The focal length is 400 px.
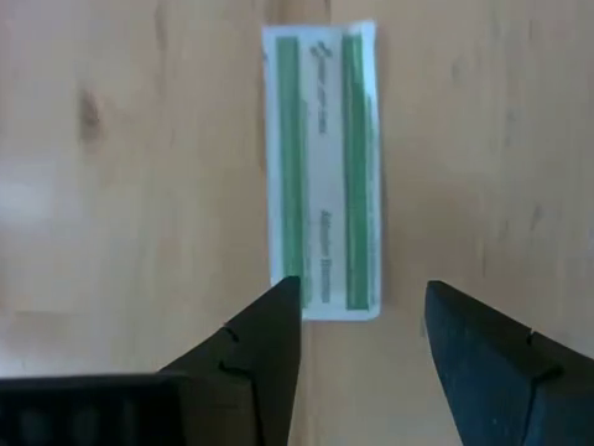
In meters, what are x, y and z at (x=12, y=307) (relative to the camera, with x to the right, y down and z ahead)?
(-0.104, 0.031, 0.155)

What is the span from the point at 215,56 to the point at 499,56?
0.287 ft

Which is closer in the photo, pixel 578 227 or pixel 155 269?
pixel 578 227

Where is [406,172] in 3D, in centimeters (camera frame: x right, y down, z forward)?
(3.3, -1.5, 12.0)

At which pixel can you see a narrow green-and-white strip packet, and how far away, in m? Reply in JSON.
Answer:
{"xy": [322, 167], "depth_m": 0.126}

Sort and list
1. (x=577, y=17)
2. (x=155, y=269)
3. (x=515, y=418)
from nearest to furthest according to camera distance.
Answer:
1. (x=515, y=418)
2. (x=577, y=17)
3. (x=155, y=269)

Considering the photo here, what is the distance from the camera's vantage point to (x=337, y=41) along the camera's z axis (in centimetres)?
12.3

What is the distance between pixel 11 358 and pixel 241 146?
0.385 feet

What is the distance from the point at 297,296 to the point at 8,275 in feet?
0.396

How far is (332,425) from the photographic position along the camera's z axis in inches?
5.04

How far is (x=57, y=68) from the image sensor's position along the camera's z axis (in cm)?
14.6

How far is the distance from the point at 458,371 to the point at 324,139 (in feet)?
0.250

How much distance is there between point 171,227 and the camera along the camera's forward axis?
0.454 ft

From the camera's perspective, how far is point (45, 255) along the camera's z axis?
0.151 meters

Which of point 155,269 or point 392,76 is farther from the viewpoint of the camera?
point 155,269

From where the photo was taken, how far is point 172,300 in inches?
5.49

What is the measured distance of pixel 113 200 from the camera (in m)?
0.143

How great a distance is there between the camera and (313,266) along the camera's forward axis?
0.127 m
